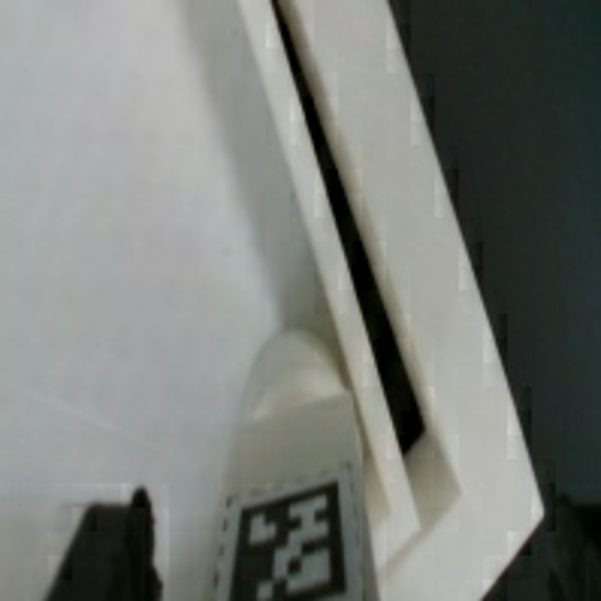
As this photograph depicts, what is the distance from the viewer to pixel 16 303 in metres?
0.144

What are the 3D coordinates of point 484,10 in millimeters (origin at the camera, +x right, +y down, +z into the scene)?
(60, -53, 153)

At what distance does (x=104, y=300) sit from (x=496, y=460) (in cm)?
12.0

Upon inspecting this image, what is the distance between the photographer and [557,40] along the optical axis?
0.157 meters

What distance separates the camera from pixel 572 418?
0.172 metres

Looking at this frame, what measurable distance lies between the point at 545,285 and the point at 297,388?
0.095m

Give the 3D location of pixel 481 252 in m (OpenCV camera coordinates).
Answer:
(0.062, -0.009, 0.162)

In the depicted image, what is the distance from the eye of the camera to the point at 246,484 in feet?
0.339

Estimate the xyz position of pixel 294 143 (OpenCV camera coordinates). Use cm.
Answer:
(-0.2, -2.5, 13.2)

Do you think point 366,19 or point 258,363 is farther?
point 258,363

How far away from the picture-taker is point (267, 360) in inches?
5.80

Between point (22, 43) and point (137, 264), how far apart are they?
46 millimetres

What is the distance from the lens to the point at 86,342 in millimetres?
148

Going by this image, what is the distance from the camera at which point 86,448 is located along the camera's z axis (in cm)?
15.1

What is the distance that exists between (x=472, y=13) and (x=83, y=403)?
0.463 feet

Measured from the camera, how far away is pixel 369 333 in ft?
0.498

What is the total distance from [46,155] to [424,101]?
0.115 m

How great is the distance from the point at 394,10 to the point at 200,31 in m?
0.060

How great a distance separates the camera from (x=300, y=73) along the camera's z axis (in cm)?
13.6

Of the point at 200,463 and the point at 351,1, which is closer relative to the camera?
the point at 351,1
